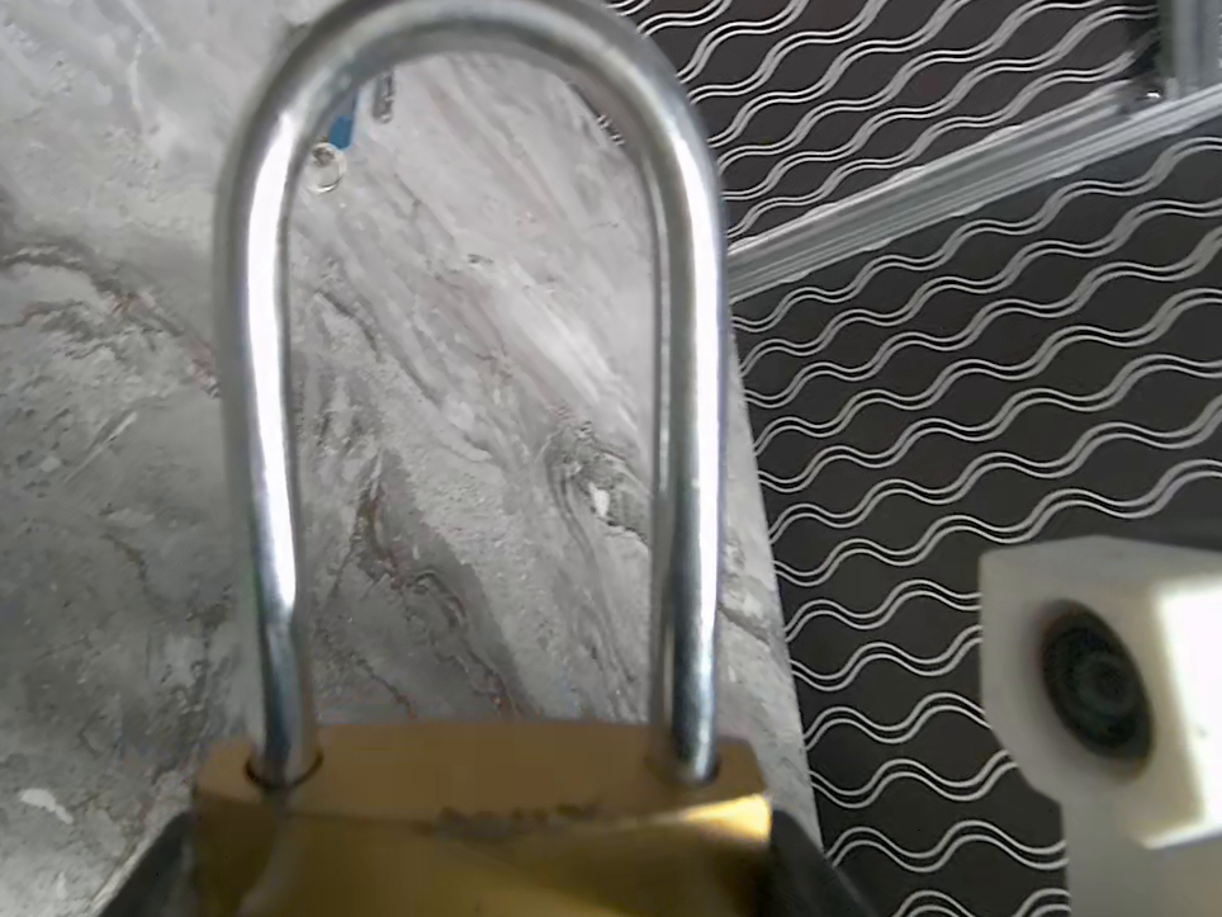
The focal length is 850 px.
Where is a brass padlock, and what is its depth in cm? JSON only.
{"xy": [477, 897], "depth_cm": 7.8}
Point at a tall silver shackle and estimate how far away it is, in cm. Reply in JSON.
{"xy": [443, 9], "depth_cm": 7.3}
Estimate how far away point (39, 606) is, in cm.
21.5
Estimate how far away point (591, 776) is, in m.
0.084
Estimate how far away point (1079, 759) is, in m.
0.116
